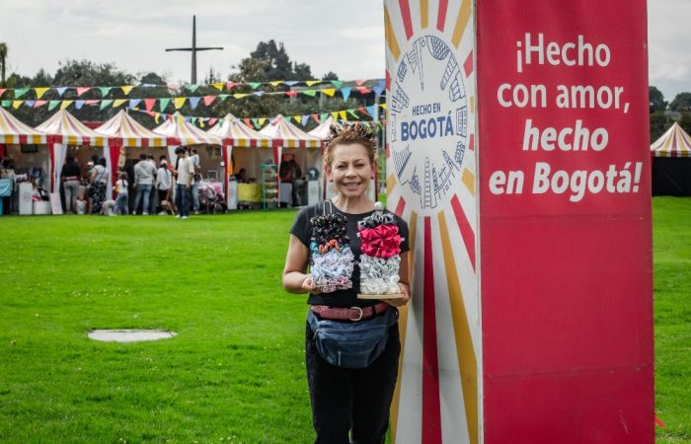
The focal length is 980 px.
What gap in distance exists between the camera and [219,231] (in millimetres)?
21078

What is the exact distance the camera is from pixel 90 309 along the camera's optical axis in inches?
422

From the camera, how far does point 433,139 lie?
4223mm

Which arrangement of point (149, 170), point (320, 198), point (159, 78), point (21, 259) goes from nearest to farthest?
point (21, 259) → point (149, 170) → point (320, 198) → point (159, 78)

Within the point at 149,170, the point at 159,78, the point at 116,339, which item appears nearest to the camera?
the point at 116,339

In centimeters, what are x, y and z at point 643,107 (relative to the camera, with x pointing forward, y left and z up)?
(411, -125, 48)

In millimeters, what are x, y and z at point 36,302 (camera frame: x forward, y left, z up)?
(11156, 3536, -919)

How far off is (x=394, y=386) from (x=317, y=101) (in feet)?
218

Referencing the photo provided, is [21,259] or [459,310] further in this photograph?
[21,259]

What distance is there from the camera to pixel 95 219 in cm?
2498

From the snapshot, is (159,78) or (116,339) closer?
(116,339)

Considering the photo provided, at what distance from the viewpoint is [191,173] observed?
25.0m

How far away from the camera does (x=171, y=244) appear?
58.6 ft

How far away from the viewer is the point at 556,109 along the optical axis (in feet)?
12.9

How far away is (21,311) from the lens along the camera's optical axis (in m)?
10.5

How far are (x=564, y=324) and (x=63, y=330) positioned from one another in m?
6.61

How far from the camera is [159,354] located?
830 cm

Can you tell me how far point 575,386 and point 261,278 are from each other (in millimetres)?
9505

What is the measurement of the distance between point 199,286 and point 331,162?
8.72 metres

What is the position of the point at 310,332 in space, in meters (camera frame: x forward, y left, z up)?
(4.06, 0.15, -0.46)

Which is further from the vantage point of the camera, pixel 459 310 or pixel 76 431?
pixel 76 431

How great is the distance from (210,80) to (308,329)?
6475 cm

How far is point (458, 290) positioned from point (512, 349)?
33 cm
